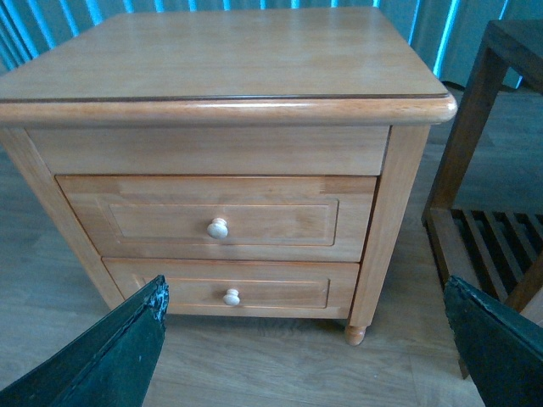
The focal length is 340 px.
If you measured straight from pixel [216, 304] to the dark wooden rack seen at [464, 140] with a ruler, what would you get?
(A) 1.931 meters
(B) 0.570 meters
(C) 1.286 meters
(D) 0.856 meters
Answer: B
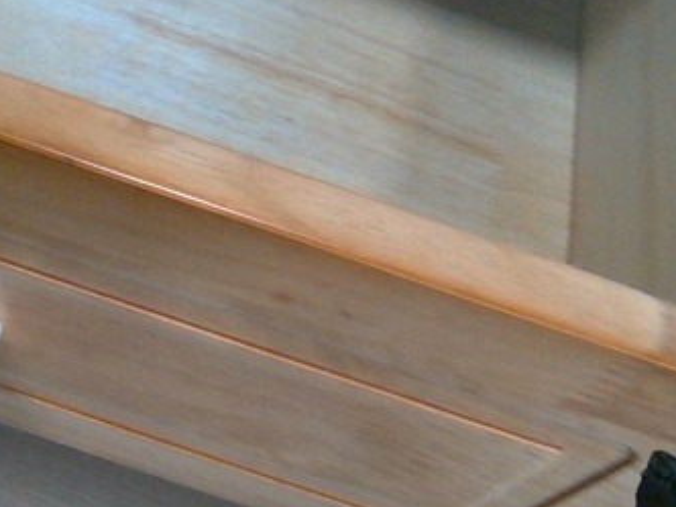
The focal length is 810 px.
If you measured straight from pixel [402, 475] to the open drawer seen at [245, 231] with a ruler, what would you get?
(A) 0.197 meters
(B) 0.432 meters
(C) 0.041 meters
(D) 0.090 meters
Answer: D
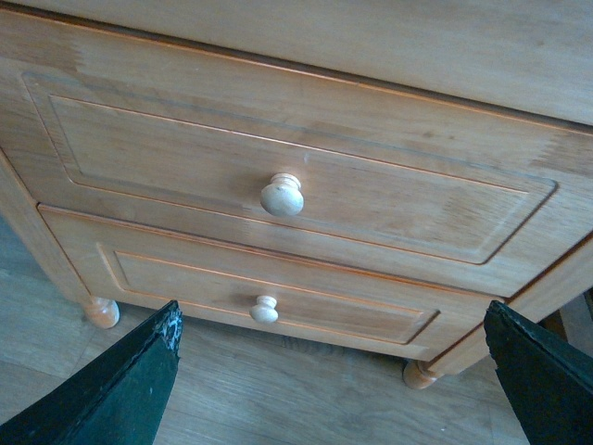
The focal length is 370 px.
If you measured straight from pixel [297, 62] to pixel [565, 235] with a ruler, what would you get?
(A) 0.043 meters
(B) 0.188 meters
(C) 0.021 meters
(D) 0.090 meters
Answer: B
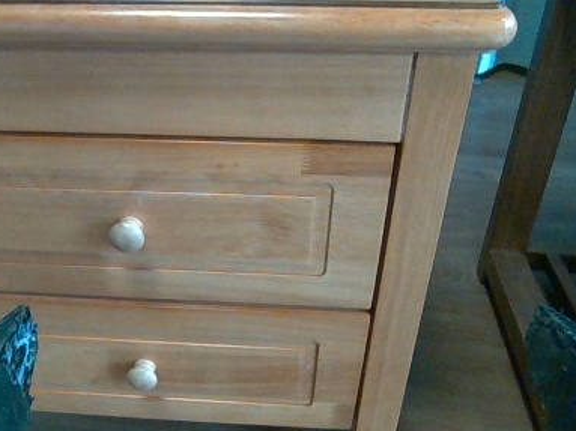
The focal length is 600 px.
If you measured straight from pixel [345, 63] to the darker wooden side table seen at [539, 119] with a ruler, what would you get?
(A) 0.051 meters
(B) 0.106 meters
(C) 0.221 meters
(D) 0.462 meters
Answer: D
